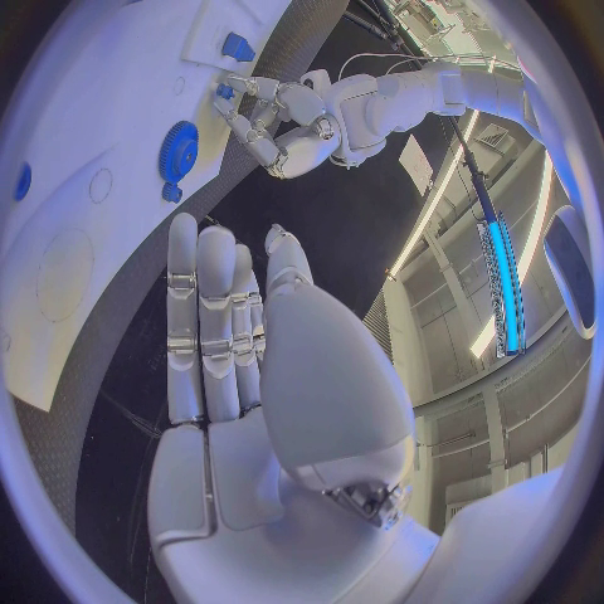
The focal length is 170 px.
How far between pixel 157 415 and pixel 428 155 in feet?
6.141

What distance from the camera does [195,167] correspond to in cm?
20.3

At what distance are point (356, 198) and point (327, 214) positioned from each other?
0.636 feet

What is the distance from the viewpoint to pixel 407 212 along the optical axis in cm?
92.8

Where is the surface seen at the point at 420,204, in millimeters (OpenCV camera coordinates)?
(852, -533, 911)

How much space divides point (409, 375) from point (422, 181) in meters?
1.619

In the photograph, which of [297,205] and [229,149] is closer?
[229,149]

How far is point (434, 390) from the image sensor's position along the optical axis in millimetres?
1784

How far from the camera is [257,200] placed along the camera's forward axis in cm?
85.1

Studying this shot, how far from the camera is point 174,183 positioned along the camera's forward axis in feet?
0.500

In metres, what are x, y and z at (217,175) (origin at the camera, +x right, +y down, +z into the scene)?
(-0.165, -0.210, 0.296)

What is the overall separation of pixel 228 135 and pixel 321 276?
0.872 metres

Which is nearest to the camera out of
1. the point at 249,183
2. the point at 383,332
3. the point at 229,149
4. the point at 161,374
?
the point at 229,149

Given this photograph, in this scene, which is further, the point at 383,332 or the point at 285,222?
the point at 383,332

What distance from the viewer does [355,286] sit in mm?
1101

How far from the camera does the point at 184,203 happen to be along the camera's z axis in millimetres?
224

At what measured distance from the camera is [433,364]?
1.967 meters

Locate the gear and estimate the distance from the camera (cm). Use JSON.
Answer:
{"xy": [176, 151], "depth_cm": 12.8}
